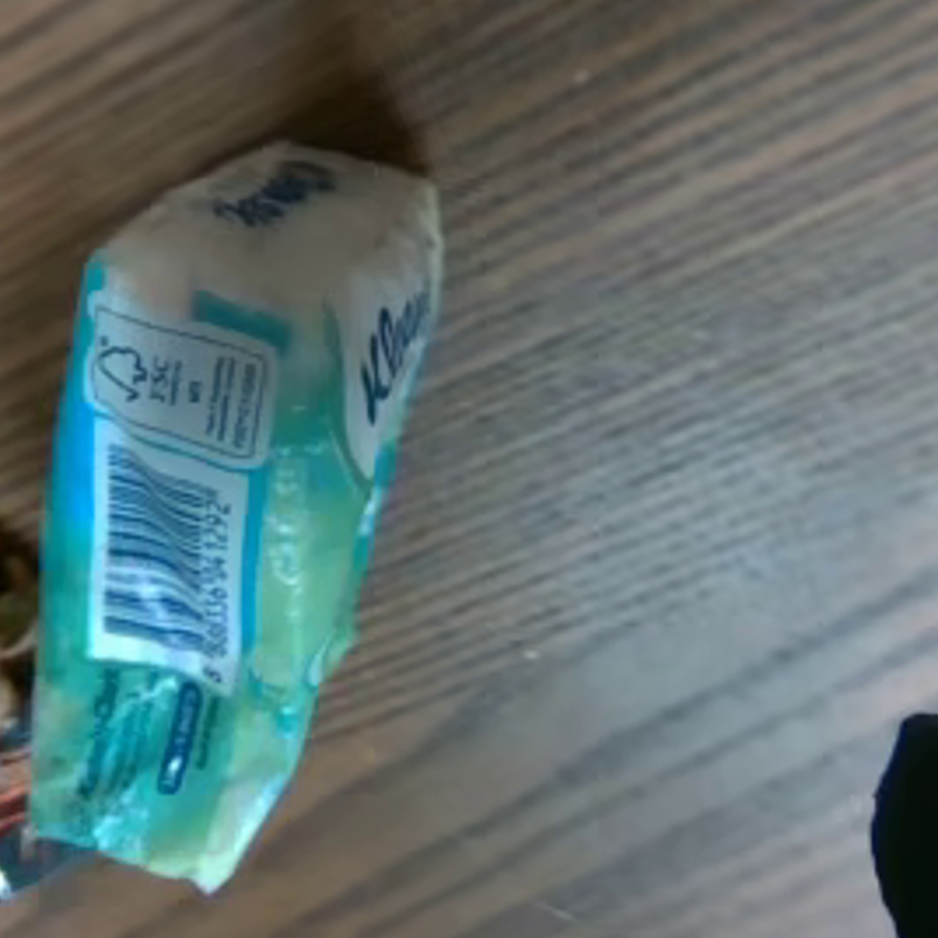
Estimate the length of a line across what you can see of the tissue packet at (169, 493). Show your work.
Physical span ≈ 3.2 cm
Edges: (54, 463), (368, 546)
Apparent span = √((368 - 54)² + (546 - 463)²) = 325 px
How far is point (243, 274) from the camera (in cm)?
10.1
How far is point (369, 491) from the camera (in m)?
0.110
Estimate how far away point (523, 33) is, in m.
0.136
